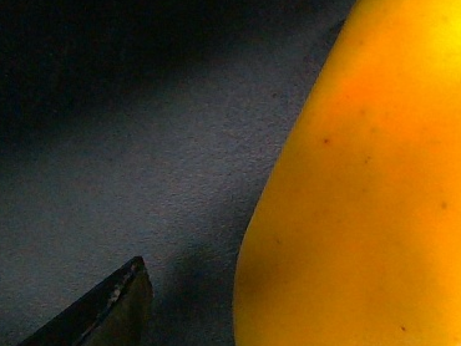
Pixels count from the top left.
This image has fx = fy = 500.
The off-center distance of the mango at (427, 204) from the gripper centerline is 0.010 metres right.
